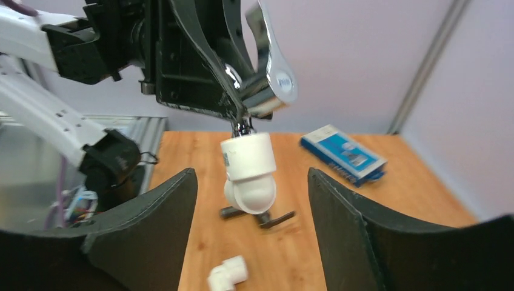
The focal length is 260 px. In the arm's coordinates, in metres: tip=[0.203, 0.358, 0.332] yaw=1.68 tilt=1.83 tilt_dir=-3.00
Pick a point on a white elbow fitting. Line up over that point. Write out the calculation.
White elbow fitting: at (250, 165)
Spot straight below the gripper: below the picture
Error right in the picture ≈ 0.005 m
Error up in the picture ≈ 0.025 m
Picture right, in the arm's axes = (cos(yaw), sin(yaw)) = (cos(1.68), sin(1.68)) = (-0.109, 0.994)
Picture up, in the arm's axes = (-sin(yaw), cos(yaw)) = (-0.994, -0.109)
Move = error right × picture right + error up × picture up = 0.005 × (-0.109, 0.994) + 0.025 × (-0.994, -0.109) = (-0.025, 0.002) m
Goal = tip + move = (0.203, 0.358) + (-0.025, 0.002) = (0.178, 0.360) m
Length of the move = √((-0.025)² + 0.002²) = 0.025 m
Lined up before moving (within 0.02 m)? 0.025 ≥ 0.02, so no
